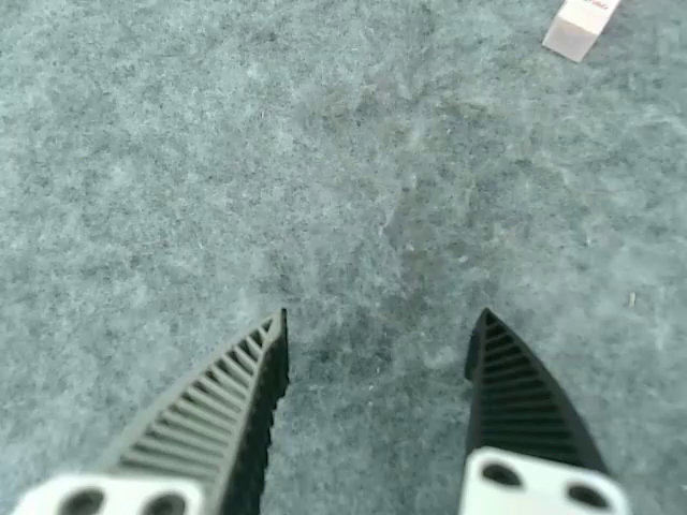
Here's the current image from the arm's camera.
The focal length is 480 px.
How far away from the viewer does the spot at x=424, y=306 sit?
A. 21.4cm
B. 14.5cm
C. 31.6cm
D. 9.8cm
B.
How far away from the viewer does the spot at x=222, y=82 sit?
A. 10.6cm
B. 16.7cm
B.
How far away from the viewer does the spot at x=40, y=428 sit?
A. 26.5cm
B. 14.5cm
B.
How far away from the viewer does the spot at x=404, y=354 sit?
A. 24.1cm
B. 14.3cm
C. 40.8cm
D. 69.0cm
B.
How far away from the viewer does the spot at x=223, y=89 sit?
A. 23.9cm
B. 16.6cm
C. 34.3cm
B.
